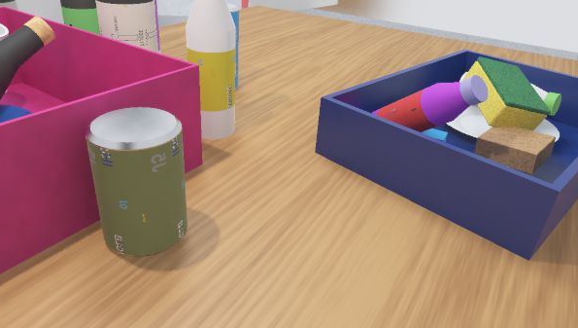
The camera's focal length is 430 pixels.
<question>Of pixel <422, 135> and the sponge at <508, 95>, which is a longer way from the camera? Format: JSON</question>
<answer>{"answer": "sponge at <508, 95>"}</answer>
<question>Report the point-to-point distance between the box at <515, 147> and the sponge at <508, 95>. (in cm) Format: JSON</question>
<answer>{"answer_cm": 7.1}</answer>
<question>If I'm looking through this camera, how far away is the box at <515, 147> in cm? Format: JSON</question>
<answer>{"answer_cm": 50.2}</answer>
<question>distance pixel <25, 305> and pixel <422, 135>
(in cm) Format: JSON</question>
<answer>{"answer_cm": 37.6}</answer>
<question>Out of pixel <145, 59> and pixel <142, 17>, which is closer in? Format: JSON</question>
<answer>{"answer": "pixel <145, 59>"}</answer>
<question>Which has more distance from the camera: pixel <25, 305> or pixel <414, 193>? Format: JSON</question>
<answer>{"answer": "pixel <414, 193>"}</answer>
